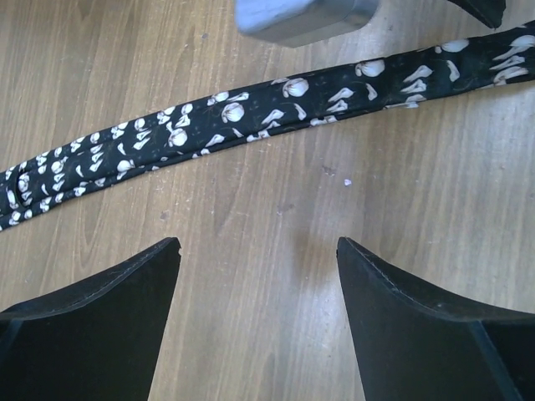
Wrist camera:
In the photo, the strip seen at (173, 135) is found to the left of the gripper.
The approach depth from the fingertips to the strip seen at (173, 135) is about 0.153 metres.
